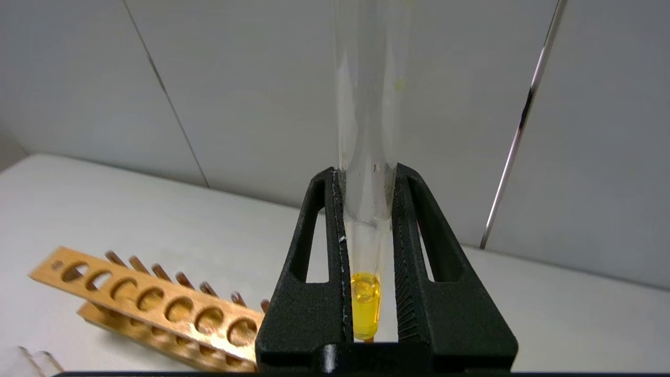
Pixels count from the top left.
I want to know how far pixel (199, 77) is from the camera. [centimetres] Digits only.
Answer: 38.5
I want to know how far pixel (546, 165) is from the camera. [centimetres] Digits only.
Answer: 30.1
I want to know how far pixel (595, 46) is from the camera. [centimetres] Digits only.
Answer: 23.0
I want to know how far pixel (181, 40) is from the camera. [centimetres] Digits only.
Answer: 35.9
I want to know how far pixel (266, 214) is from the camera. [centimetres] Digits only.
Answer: 47.0
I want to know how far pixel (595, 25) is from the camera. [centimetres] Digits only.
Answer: 22.2
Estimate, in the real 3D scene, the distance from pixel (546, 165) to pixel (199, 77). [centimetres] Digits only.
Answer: 36.9
